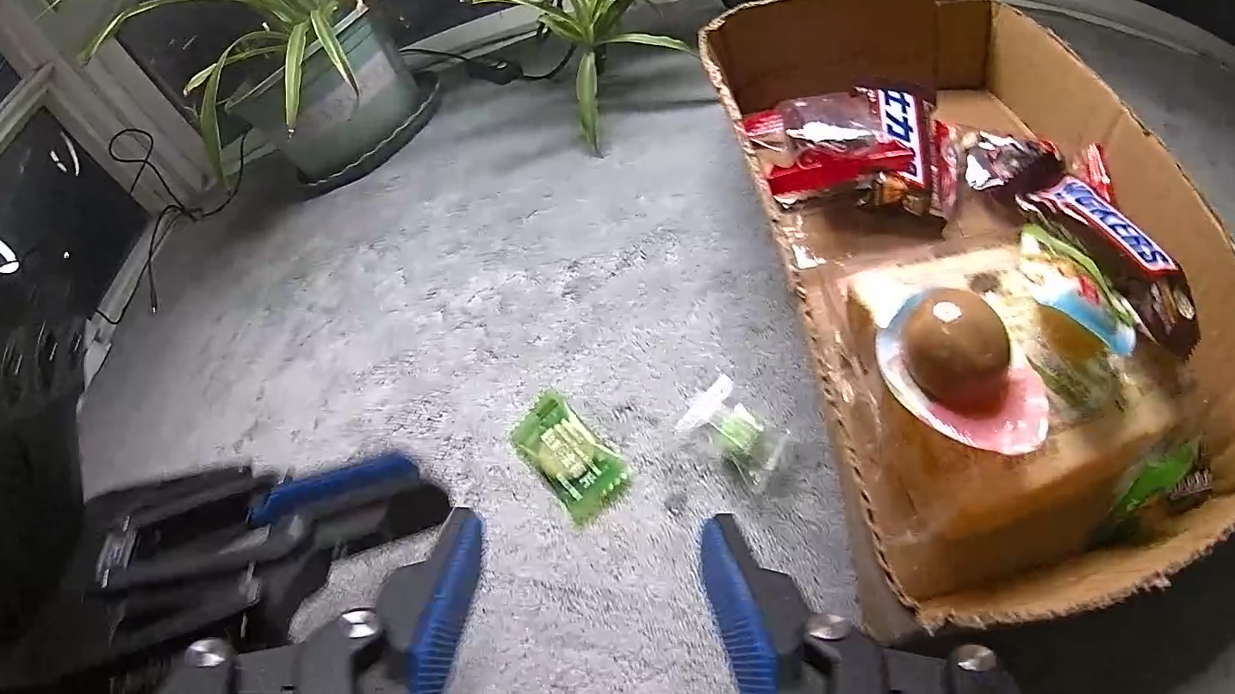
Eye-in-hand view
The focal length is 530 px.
If the box at x=825, y=379 were pushed sideways toward the image's middle, would it go right or left?
left
Swinging the camera left or right: which one points it more at the box at x=825, y=379?
right
